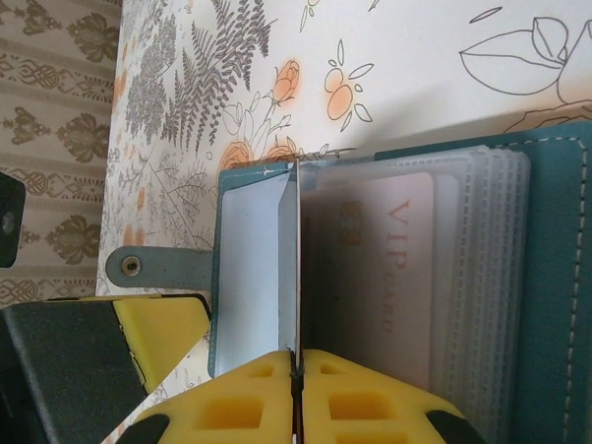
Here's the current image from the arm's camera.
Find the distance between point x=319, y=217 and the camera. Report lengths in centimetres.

It's roughly 12.3 centimetres from the lens.

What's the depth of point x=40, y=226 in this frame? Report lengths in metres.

0.499 metres.

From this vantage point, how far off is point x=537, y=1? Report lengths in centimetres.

8.5 centimetres from the camera.

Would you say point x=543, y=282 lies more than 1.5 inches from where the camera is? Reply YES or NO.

YES

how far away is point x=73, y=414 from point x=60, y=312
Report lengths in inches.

Estimated: 1.4 inches.

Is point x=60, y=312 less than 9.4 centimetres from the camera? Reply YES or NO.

NO

